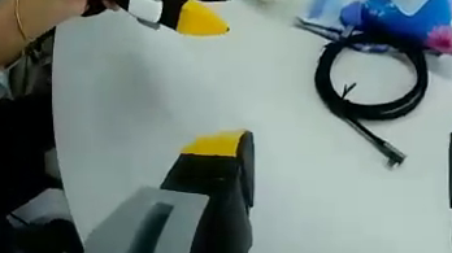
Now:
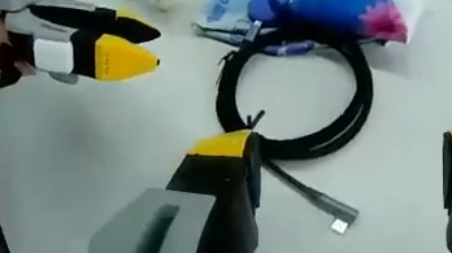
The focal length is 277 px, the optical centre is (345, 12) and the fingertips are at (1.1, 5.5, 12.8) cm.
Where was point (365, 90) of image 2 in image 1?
[422, 84]
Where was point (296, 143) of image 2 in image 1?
[372, 108]
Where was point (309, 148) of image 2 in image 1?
[380, 112]
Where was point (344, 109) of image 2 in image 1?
[406, 93]
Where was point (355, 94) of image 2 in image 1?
[415, 85]
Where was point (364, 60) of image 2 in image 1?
[425, 64]
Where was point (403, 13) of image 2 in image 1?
out of view
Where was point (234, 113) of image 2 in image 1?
[328, 84]
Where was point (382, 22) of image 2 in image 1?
[441, 40]
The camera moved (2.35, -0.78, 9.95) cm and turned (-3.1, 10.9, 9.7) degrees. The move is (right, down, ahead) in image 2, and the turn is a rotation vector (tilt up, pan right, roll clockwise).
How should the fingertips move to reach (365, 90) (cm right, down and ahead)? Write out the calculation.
In image 1: (422, 84)
Lens distortion: small
With the camera's turn undone = (422, 84) rotated by (3.1, -10.9, -9.7) degrees = (376, 57)
Disparity in y = 57 − 90 = -33 px
Pixels from centre = 57 − 12 = 45 px
Depth = (focal length × move down − pixels from centre × move ahead) / disparity = (277 × (-0.78) − 45 × 9.95) / (-33) = (-216.06 − 447.75) / (-33) = -663.81 / (-33) = 20.1 cm
Right of the camera = (x − centre x) × depth / focal length = (365 − 345) × 20.1 / 277 = 1.5 cm
Down from the camera = (y − centre y) × depth / focal length = (90 − 12) × 20.1 / 277 = 5.7 cm
From the fingertips = (right, down, depth) − fingertips = (1.5, 5.7, 20.1) − (1.1, 5.5, 12.8) = (0.4, 0.2, 7.3) cm
Would the fingertips close on that exact spot? no
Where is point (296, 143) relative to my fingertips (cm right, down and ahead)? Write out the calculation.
In image 1: (372, 108)
Lens distortion: too large to triangulate
Depth by eye ≈ 16.1 cm
Right of the camera ≈ -3.1 cm
Down from the camera ≈ 8.4 cm
From the fingertips = (right, down, depth) − fingertips = (-3.1, 8.4, 16.1) − (1.1, 5.5, 12.8) = (-4.2, 2.9, 3.3) cm
Would the fingertips close on that exact spot? no
